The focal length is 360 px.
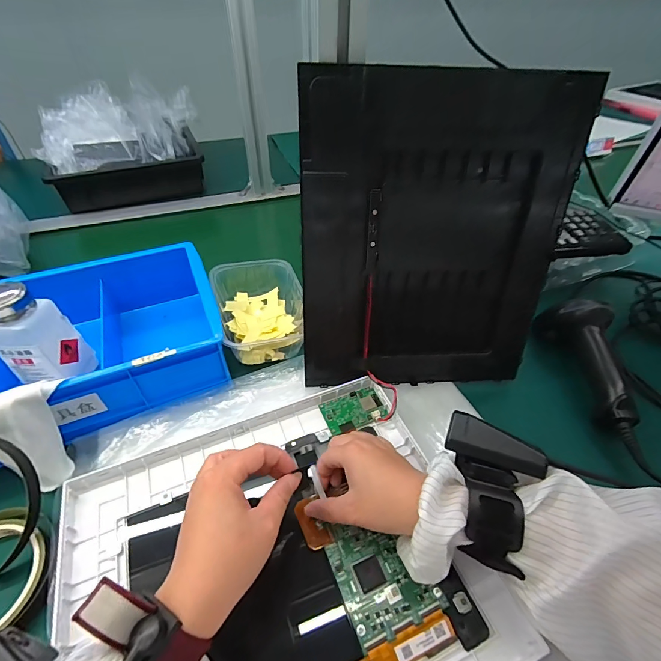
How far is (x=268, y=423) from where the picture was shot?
37.7 cm

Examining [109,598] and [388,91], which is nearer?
[109,598]

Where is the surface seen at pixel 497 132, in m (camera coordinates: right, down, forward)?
(0.136, -0.161, 0.297)

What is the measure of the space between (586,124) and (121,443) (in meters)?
0.50

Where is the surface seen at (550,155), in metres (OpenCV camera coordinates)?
(0.186, -0.148, 0.309)

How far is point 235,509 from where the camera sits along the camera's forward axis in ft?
0.73

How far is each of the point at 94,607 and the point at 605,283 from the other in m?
0.69

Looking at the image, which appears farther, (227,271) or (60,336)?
(227,271)

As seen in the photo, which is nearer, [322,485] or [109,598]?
[109,598]

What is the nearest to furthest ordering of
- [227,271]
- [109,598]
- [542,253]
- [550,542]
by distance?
[109,598]
[550,542]
[542,253]
[227,271]

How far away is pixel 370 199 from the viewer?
31.2cm

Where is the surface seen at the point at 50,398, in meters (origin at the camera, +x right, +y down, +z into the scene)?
(-0.244, 0.059, 0.318)

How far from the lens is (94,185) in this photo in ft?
2.31

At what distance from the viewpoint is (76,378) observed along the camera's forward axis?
1.070 feet

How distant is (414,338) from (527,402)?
6.32 inches

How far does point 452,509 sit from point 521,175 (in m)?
0.28

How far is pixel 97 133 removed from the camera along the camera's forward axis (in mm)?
739

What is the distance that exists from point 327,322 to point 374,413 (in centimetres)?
10.7

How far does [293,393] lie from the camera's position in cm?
40.5

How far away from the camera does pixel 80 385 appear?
32.8 centimetres

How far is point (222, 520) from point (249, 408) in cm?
17.8

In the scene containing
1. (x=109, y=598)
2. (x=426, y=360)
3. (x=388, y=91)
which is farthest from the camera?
(x=426, y=360)

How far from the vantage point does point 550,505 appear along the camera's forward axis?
0.25m
